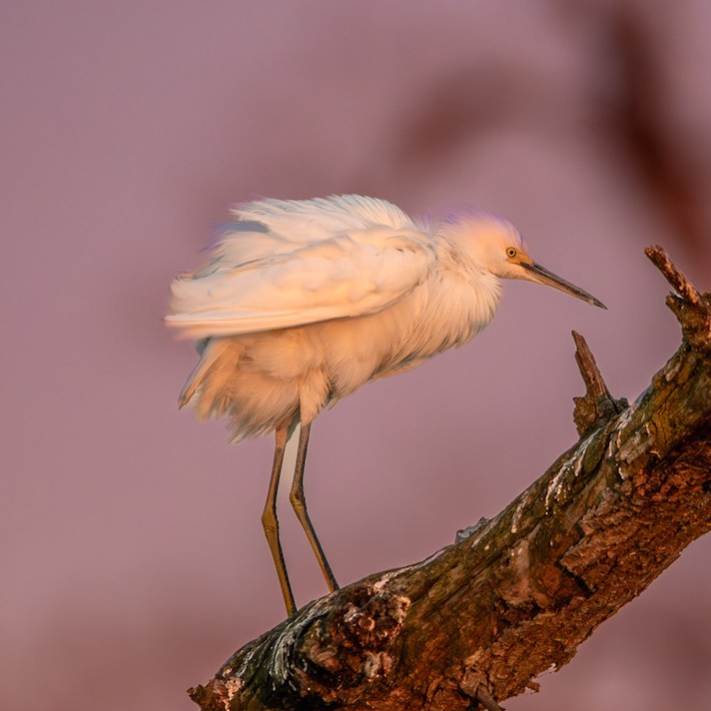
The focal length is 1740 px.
The width of the white egret is 32 centimetres.
